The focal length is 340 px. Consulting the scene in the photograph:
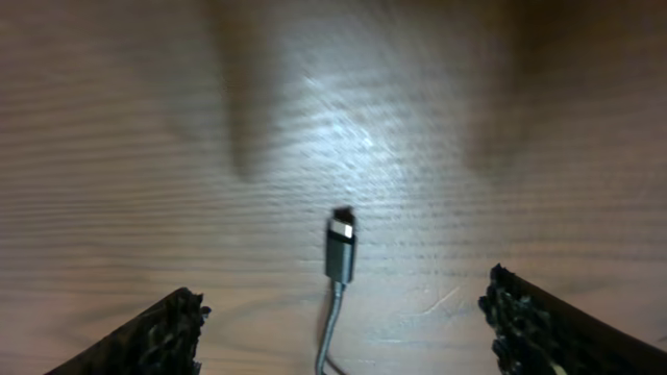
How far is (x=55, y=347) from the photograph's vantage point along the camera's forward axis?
0.722 feet

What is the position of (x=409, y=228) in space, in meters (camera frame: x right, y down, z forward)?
(0.029, 0.016, 0.125)

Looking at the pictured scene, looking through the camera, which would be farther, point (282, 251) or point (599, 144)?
point (282, 251)

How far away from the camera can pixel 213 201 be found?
123 millimetres

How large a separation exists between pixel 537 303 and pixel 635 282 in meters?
0.099

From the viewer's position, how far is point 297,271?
146mm

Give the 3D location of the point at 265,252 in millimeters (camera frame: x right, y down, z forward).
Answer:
(-27, 27, 139)

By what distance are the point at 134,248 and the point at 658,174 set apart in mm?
191

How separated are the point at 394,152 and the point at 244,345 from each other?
6.11 inches

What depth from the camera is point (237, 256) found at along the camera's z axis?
0.143 metres

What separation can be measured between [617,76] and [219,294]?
16.8 centimetres

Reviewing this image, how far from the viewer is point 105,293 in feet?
0.559

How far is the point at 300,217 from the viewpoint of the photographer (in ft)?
0.410

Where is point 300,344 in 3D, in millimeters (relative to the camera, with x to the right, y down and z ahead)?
(-17, 89, 190)

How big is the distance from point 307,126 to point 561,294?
131 millimetres

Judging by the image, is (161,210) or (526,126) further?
(161,210)

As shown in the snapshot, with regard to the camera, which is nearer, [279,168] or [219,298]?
[279,168]

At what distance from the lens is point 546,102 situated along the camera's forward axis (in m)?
0.090

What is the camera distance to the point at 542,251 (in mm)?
127

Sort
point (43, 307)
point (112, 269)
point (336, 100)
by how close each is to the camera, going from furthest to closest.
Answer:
point (43, 307), point (112, 269), point (336, 100)

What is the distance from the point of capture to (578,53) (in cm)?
8.2

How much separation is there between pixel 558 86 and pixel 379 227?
7.0 centimetres

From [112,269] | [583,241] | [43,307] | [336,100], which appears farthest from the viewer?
[43,307]
